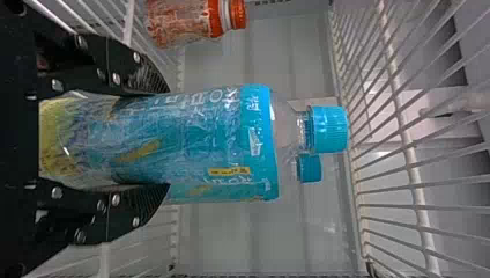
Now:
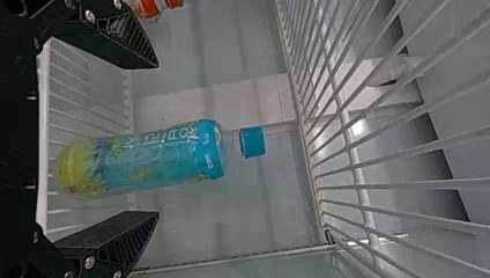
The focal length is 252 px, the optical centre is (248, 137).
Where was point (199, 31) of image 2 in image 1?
[251, 50]
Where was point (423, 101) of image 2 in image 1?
[483, 139]
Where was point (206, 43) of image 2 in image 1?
[257, 62]
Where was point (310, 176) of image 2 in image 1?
[352, 203]
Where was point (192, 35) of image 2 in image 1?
[244, 53]
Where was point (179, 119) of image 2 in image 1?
hidden
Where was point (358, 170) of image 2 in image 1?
[421, 209]
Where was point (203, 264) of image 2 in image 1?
out of view
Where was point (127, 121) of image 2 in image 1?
hidden
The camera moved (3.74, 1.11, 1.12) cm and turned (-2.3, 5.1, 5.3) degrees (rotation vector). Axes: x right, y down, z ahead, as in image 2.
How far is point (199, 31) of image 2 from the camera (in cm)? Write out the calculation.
In image 1: (251, 50)
Lens distortion: small
Without the rotation = (251, 50) rotated by (2.3, -5.1, -5.3) degrees = (220, 39)
Parallax in x = 220 - 199 = 21 px
Pixels from centre = 220 - 248 = -28 px
Depth = (focal length × move right - pixels from centre × move ahead) / parallax = (252 × 3.74 - (-28) × 1.12) / 21 = (942.48 - (-31.36)) / 21 = 973.84 / 21 = 46.4 cm
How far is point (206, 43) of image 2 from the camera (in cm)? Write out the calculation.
In image 1: (257, 62)
Lens distortion: small
Without the rotation = (257, 62) rotated by (2.3, -5.1, -5.3) degrees = (227, 51)
Parallax in x = 227 - 206 = 21 px
Pixels from centre = 227 - 248 = -21 px
Depth = (focal length × move right - pixels from centre × move ahead) / parallax = (252 × 3.74 - (-21) × 1.12) / 21 = (942.48 - (-23.52)) / 21 = 966 / 21 = 46.0 cm
